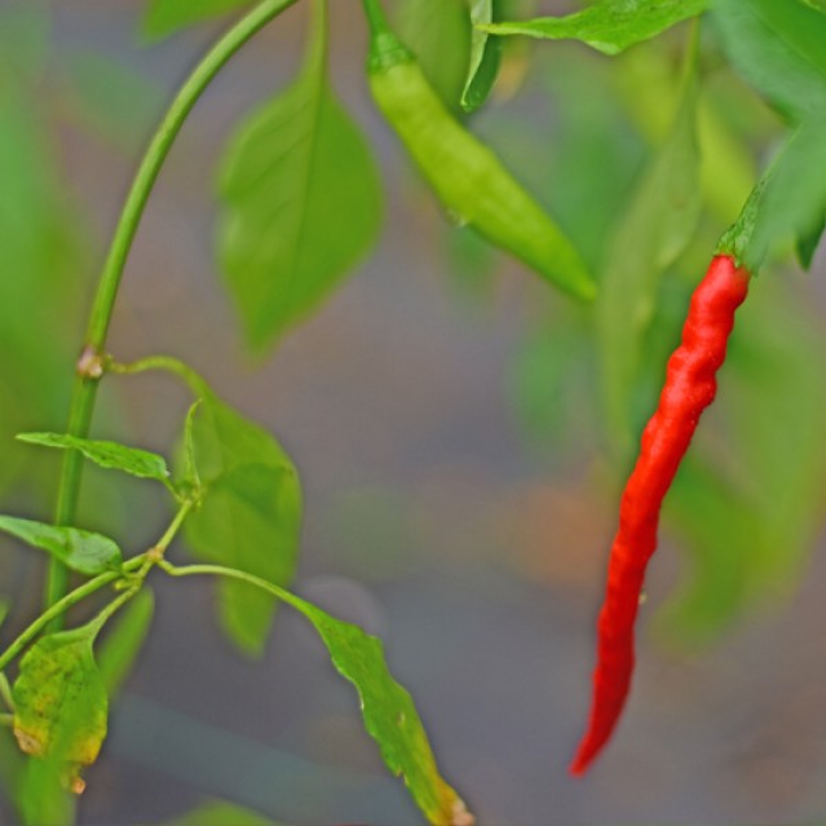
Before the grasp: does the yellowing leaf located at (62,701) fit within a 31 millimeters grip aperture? Yes
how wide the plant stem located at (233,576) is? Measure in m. To fit around the plant stem located at (233,576), the fingers should spread 0.002 meters.
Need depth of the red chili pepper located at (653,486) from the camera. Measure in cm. The depth of the red chili pepper located at (653,486) is 56.4 centimeters.
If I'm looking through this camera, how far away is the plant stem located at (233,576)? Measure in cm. The plant stem located at (233,576) has a depth from the camera of 58.9 centimeters.
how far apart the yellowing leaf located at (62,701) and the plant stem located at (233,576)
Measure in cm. As the crow flies, the yellowing leaf located at (62,701) to the plant stem located at (233,576) is 5.9 centimeters.
